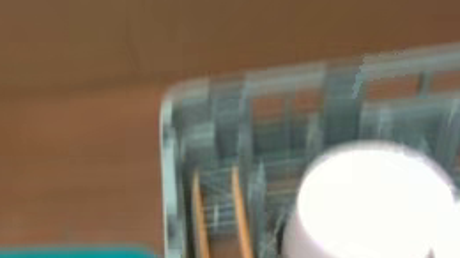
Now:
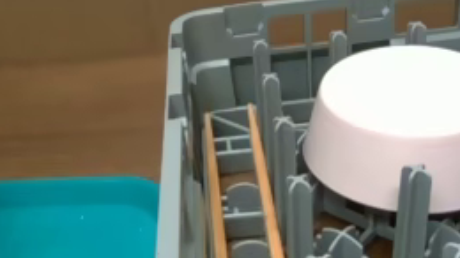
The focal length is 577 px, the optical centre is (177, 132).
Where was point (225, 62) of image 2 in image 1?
[211, 134]
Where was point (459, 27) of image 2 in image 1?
[421, 98]
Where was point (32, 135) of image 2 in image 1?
[31, 189]
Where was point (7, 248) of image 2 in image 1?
out of view
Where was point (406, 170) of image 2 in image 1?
out of view
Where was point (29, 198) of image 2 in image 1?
out of view
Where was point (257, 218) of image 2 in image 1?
out of view
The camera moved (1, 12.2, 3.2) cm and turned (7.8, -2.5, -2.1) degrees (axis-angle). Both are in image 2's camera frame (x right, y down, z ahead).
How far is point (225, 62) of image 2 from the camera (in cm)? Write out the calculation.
In image 1: (211, 134)
Lens distortion: small
Without the rotation = (211, 134) rotated by (-7.8, 2.5, 2.1) degrees = (235, 215)
Disparity in y = 215 - 62 = 153 px
Pixels from centre = 215 - 132 = 83 px
Depth = (focal length * move down - pixels from centre * move ahead) / disparity = (577 * 12.2 - 83 * 3.2) / 153 = (7039.4 - 265.6) / 153 = 6773.8 / 153 = 44.3 cm
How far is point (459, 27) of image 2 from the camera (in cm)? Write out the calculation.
In image 1: (421, 98)
Lens distortion: small
Without the rotation = (421, 98) rotated by (-7.8, 2.5, 2.1) degrees = (452, 186)
Disparity in y = 186 - 27 = 159 px
Pixels from centre = 186 - 132 = 54 px
Depth = (focal length * move down - pixels from centre * move ahead) / disparity = (577 * 12.2 - 54 * 3.2) / 159 = (7039.4 - 172.8) / 159 = 6866.6 / 159 = 43.2 cm
